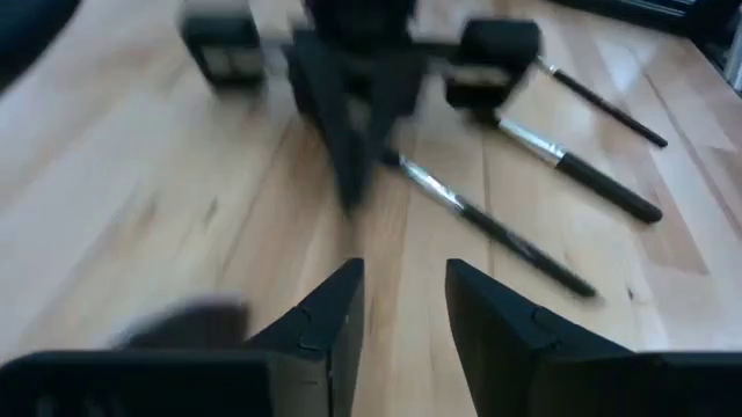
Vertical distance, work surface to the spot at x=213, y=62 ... 0.028 metres
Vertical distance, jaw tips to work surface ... 0.056 metres
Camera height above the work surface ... 0.150 metres
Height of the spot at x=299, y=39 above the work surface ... 0.051 metres
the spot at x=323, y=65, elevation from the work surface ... 0.049 metres
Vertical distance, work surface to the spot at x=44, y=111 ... 0.000 metres
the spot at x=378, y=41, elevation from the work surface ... 0.052 metres
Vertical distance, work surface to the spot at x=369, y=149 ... 0.028 metres
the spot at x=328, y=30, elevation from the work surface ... 0.054 metres
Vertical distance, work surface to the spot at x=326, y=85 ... 0.043 metres
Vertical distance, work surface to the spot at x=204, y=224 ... 0.000 metres
